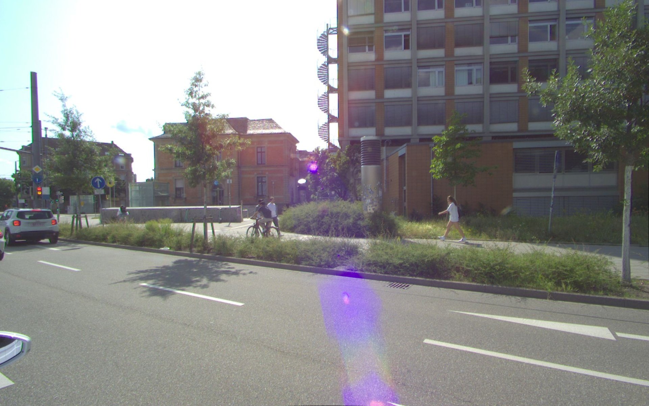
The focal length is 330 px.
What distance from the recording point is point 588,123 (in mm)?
5493

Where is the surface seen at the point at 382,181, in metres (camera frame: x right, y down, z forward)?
(2.61, -1.23, 15.09)

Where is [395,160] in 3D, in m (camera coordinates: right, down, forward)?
(5.29, -3.49, 24.78)

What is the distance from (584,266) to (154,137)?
172 feet

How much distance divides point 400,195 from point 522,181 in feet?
25.0

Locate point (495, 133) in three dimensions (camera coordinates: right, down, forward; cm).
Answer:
(1634, -702, 3189)

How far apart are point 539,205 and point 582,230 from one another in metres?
9.37

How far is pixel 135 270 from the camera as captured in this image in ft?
27.9

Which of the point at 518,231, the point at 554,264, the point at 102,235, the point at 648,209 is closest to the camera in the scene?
the point at 554,264

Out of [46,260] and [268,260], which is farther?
[46,260]

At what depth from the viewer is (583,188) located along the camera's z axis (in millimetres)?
19886

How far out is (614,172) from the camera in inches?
771

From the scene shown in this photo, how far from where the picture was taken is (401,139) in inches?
1301

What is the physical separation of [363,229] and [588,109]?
31.0 feet

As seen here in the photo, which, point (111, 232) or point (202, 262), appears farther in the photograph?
point (111, 232)

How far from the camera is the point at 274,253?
9.53 m

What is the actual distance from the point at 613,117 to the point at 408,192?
1600 cm

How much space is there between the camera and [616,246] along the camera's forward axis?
1021cm

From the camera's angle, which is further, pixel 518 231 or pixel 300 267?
pixel 518 231

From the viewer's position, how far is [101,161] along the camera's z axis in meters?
18.7

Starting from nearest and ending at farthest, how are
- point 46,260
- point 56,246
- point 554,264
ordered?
point 554,264 < point 46,260 < point 56,246

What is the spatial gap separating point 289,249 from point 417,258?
368 centimetres

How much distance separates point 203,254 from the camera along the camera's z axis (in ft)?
35.1
